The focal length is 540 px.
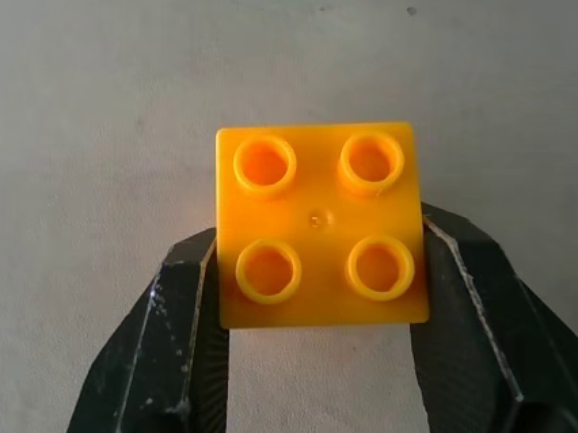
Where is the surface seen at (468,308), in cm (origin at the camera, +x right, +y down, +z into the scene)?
(2.3, 1.2, 6.9)

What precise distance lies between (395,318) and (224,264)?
2.8cm

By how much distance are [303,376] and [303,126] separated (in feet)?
0.150

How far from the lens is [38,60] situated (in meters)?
0.128

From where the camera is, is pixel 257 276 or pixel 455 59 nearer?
pixel 257 276

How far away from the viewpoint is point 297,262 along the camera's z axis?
0.082 metres

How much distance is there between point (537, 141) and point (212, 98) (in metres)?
0.076

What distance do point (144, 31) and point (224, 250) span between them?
0.236 feet

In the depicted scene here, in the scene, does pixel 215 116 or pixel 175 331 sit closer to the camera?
pixel 175 331

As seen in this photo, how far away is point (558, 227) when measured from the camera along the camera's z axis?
0.377 ft

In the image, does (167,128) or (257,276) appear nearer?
(257,276)

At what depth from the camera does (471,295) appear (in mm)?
70

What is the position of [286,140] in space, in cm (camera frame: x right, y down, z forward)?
(0.0, -1.3, 9.0)

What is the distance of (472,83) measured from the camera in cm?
12.8

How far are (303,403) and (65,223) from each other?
0.065 m

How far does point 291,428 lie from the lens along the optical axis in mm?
100

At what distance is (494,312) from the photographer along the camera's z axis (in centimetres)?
6.7

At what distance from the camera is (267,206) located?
0.086 metres

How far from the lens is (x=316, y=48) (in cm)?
13.1

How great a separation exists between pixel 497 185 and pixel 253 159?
0.056m

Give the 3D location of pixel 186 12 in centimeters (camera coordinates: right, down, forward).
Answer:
(-2.6, -5.1, 13.2)
